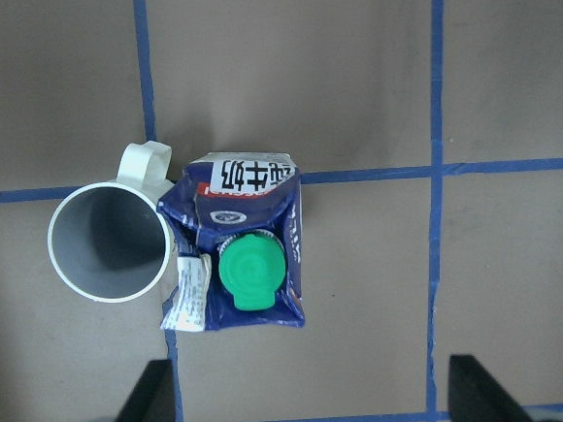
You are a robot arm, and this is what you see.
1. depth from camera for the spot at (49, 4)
Roughly 355 mm from the viewpoint.
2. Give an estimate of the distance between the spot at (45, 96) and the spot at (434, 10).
About 328 mm apart.
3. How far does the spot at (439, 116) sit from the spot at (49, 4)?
Just about 332 mm.
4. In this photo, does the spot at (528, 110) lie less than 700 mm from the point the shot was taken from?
yes
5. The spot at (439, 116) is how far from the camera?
I'd estimate 385 mm.
